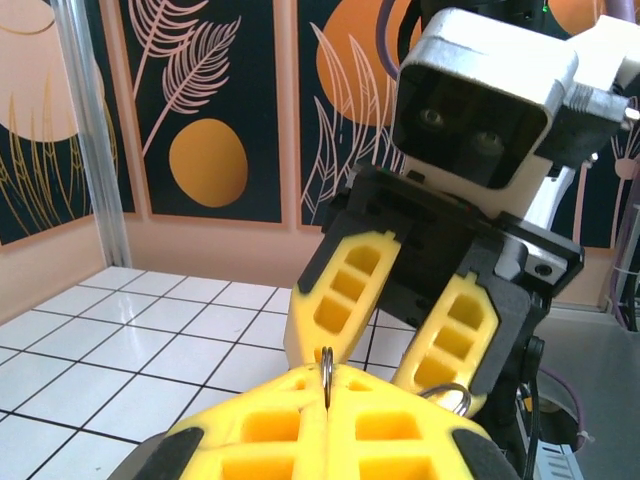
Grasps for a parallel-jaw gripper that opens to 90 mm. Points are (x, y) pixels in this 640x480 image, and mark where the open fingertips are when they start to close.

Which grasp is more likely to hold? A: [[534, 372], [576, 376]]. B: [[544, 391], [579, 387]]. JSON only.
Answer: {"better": "B", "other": "off_balance"}

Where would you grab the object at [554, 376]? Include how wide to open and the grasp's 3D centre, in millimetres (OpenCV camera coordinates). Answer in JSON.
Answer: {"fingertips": [[558, 399], [583, 402]], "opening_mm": 29, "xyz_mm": [310, 194, 479]}

